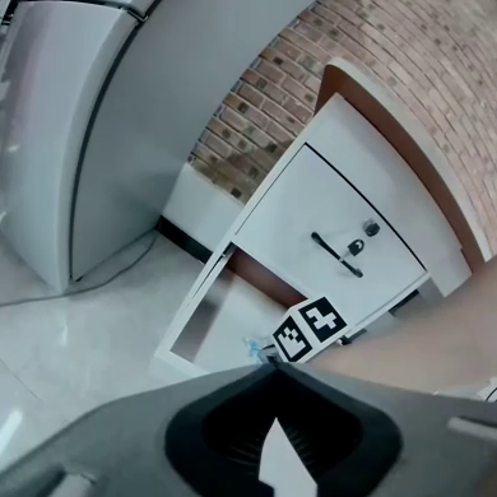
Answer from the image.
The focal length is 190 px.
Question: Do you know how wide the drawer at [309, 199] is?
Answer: Best guess: 187 millimeters.

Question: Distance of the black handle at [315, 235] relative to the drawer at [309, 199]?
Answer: ~54 millimeters

